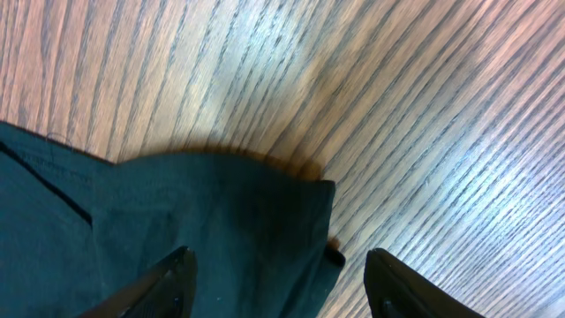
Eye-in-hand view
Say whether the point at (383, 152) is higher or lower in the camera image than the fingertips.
higher
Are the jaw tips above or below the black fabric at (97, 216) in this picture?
below
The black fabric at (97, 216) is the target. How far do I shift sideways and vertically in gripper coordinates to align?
left by 0.103 metres, then down by 0.026 metres
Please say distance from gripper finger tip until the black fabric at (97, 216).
about 0.121 metres
